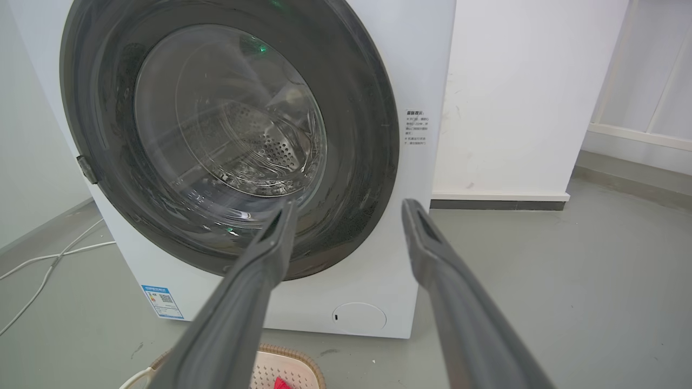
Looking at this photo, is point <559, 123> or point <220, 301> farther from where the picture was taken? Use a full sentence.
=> As for point <559, 123> and point <220, 301>, the farther away is point <559, 123>.
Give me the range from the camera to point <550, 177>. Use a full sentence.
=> The image puts point <550, 177> at a depth of 94.6 cm.
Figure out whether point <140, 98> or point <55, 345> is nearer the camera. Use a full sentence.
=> In the comparison between point <55, 345> and point <140, 98>, the closer to the camera is point <140, 98>.
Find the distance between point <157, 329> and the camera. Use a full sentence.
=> The distance between the lens and point <157, 329> is 65.3 cm.
